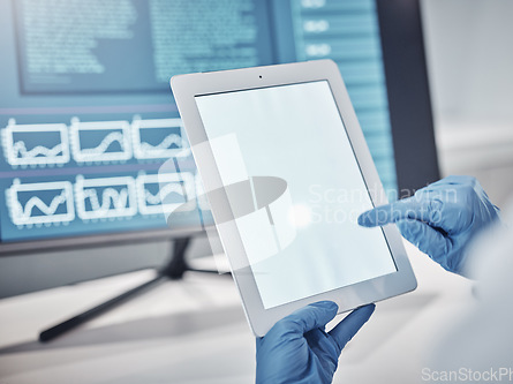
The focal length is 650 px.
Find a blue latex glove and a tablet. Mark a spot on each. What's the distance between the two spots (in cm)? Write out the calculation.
Blue latex glove: pixel (439, 218), depth ≈ 57.8 cm
Tablet: pixel (291, 189), depth ≈ 58.4 cm
Gap in the image plane ≈ 13.5 cm
Depth gap = 58.4 − 57.8 = 0.6 cm
Straight-line distance = √(gap in the image plane² + depth gap²) = √(13.5² + 0.6²) = 13.5 cm
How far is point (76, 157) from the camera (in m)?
0.708
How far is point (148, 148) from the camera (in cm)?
73.6
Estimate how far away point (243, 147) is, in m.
0.576
